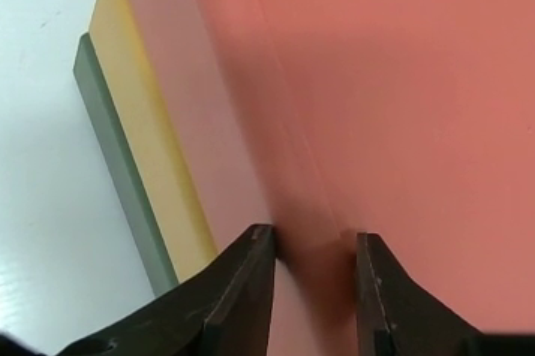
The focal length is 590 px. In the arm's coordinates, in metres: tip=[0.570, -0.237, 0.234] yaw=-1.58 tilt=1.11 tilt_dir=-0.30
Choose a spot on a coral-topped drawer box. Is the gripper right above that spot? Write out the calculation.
Coral-topped drawer box: pixel (456, 66)
Spot straight below the gripper: (311, 241)
Error right in the image ≈ 0.042 m
Error up in the image ≈ 0.051 m
Image right, in the arm's axes = (cos(yaw), sin(yaw)) = (cos(-1.58), sin(-1.58)) = (-0.009, -1.000)
Image up, in the arm's axes = (-sin(yaw), cos(yaw)) = (1.000, -0.009)
Move = error right × image right + error up × image up = 0.042 × (-0.009, -1.000) + 0.051 × (1.000, -0.009) = (0.051, -0.042) m
New position = tip + move = (0.570, -0.237) + (0.051, -0.042) = (0.621, -0.279) m
Length of the move = √(0.051² + (-0.042)²) = 0.066 m
Lined up (within 0.02 m)? 0.066 ≥ 0.02, so no
